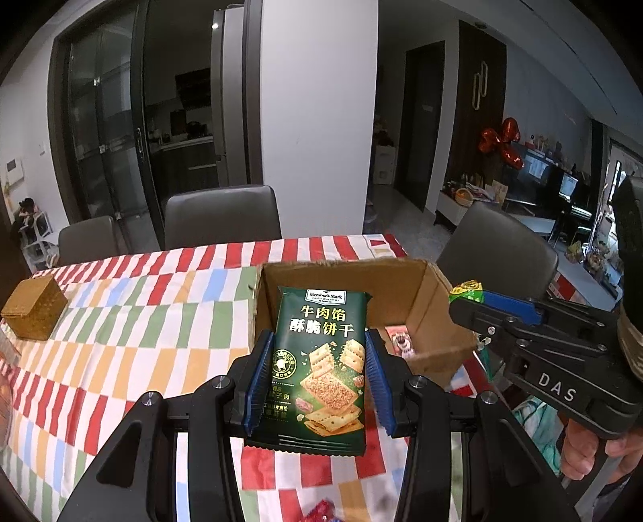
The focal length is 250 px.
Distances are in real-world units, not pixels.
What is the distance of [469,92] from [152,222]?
2.881 m

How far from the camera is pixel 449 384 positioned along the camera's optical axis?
0.320 m

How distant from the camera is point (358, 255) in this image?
0.598m

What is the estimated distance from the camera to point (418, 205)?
279.1 cm

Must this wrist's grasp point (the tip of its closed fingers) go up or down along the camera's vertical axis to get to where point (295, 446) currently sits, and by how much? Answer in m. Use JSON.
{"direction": "down", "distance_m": 0.037}

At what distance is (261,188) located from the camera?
0.706m

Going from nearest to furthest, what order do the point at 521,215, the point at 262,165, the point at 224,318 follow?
1. the point at 224,318
2. the point at 262,165
3. the point at 521,215

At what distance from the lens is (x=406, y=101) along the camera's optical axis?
2.555 meters

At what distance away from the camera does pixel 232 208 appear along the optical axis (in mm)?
697

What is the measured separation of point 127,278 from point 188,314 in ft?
0.862

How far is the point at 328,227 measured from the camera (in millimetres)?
1514

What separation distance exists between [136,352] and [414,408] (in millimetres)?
463

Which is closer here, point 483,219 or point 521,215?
point 483,219

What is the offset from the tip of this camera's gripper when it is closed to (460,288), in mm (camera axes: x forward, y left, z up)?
(23, -100, 24)

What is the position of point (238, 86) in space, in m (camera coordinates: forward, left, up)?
(0.997, 0.430, 1.009)

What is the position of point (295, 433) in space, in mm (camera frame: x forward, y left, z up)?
(87, 10, -67)

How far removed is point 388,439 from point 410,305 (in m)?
0.208

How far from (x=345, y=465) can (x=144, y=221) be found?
5.979ft

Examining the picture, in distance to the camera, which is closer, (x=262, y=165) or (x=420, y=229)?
(x=262, y=165)

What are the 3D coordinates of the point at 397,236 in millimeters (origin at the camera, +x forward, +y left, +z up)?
(2182, -730, 342)

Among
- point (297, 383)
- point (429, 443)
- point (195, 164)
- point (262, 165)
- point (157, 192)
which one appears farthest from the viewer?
point (195, 164)

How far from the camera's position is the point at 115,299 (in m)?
0.440

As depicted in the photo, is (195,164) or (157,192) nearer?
(157,192)

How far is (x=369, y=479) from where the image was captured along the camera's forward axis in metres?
0.219

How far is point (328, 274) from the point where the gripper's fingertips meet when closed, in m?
0.191

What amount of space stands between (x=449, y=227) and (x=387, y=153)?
4.845ft

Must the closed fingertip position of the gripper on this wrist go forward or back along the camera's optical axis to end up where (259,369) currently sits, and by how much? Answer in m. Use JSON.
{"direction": "back", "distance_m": 0.042}
